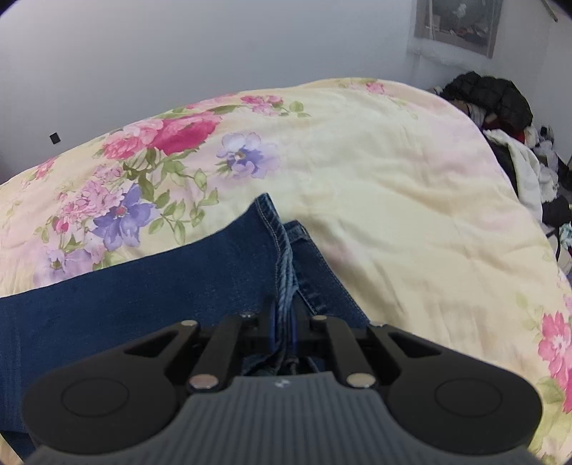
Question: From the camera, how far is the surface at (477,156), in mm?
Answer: 317 millimetres

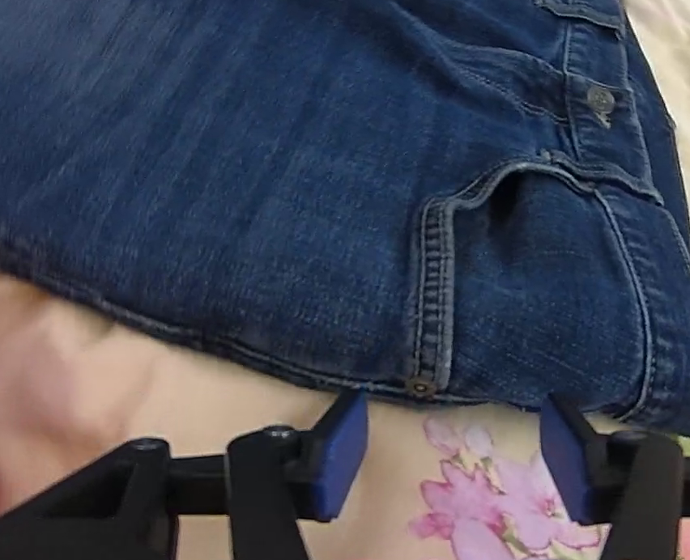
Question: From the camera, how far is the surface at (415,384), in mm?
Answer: 162 millimetres

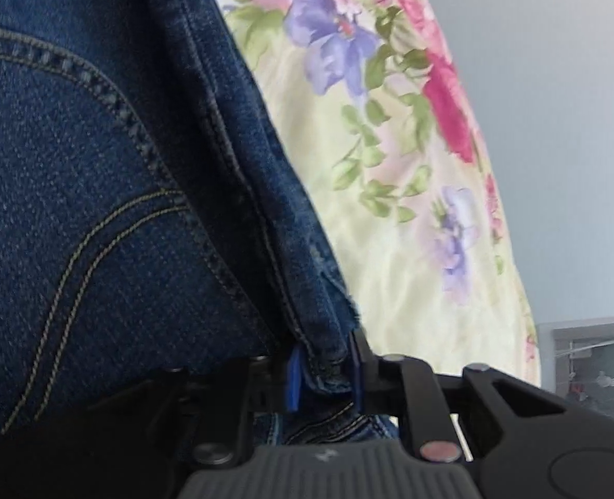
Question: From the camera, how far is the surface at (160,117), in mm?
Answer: 110 millimetres

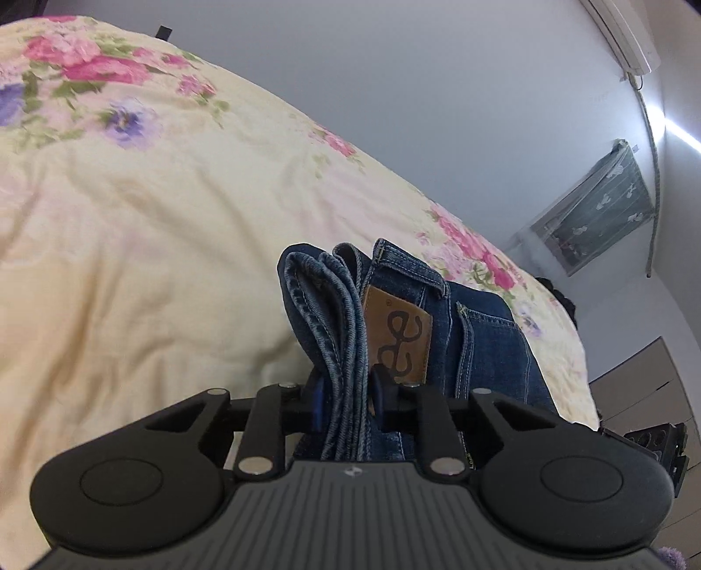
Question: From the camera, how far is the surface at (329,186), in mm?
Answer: 454 millimetres

